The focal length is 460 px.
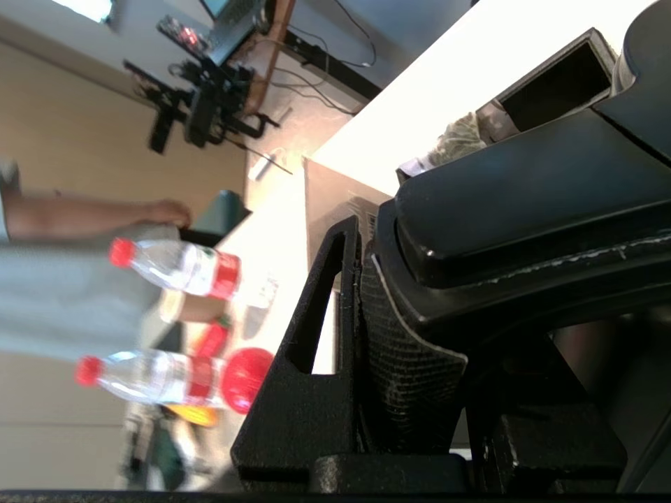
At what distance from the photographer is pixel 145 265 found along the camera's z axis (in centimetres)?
56.8

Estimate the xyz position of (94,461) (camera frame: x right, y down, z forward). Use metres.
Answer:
(-0.905, 0.793, 1.748)

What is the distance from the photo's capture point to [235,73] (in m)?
1.132

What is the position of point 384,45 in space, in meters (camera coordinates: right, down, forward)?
(0.179, -0.753, 1.652)

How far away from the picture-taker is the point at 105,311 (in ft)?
3.464

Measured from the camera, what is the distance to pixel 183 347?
84.7 cm

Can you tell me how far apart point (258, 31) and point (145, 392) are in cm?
94.0

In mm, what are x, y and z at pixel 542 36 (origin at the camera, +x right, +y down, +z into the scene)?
(182, -189, 387)

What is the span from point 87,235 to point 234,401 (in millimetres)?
608

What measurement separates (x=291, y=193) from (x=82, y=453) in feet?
5.275

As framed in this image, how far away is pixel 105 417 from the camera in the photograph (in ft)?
6.086

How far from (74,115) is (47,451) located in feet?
6.468

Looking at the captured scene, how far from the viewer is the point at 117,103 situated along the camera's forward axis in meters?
3.118

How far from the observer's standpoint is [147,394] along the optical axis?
55.7 centimetres

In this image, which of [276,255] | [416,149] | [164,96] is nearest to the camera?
[416,149]

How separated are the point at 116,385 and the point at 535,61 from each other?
56.0cm

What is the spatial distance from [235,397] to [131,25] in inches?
155.85

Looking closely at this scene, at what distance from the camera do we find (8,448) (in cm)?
162.9

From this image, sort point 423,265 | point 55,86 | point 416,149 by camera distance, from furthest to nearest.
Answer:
point 55,86 > point 416,149 > point 423,265

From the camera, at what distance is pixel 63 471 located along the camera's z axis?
5.495 ft

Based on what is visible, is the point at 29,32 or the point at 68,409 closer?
the point at 68,409

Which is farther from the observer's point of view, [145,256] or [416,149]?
[145,256]

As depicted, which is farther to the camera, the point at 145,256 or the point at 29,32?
the point at 29,32
